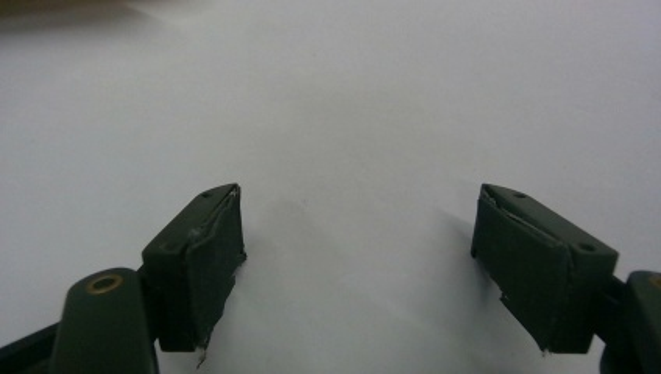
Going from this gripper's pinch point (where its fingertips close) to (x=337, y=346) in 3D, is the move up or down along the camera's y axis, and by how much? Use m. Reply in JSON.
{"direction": "down", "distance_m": 0.043}

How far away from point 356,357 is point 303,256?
0.036 meters

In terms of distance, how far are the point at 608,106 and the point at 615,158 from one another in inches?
1.04

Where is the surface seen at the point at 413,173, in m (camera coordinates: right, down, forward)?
(0.033, -0.005, 0.133)

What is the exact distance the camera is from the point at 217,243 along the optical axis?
7.8 cm

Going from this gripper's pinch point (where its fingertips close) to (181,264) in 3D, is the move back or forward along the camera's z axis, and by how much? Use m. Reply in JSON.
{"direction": "back", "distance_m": 0.049}

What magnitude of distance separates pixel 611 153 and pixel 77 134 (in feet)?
0.716

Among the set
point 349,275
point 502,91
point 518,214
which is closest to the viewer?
point 518,214

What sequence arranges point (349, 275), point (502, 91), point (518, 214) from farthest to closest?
point (502, 91), point (349, 275), point (518, 214)

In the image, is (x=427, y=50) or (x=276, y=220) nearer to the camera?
(x=276, y=220)

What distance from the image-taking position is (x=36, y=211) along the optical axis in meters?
0.121

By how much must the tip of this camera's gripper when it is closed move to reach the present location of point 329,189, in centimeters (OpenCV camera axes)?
(-0.9, -0.6, 1.6)

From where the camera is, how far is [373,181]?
0.131 metres

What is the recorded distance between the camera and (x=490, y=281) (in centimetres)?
11.7

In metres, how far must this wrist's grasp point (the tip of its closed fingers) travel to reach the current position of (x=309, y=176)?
0.027

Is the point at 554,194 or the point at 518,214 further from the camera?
the point at 554,194

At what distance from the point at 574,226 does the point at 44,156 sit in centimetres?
17.6

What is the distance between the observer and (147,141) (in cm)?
13.6

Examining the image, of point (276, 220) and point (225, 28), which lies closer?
point (276, 220)

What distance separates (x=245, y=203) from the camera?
4.97 inches

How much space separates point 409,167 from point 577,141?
2.88 inches

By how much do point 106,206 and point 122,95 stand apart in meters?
0.053

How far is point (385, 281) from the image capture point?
114mm

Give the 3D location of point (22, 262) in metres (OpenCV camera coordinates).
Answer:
(-0.102, 0.025, 0.112)

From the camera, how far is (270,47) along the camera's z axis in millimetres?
160

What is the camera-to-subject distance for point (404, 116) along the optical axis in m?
0.144

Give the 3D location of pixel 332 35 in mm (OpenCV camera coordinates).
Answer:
(1, -74, 164)
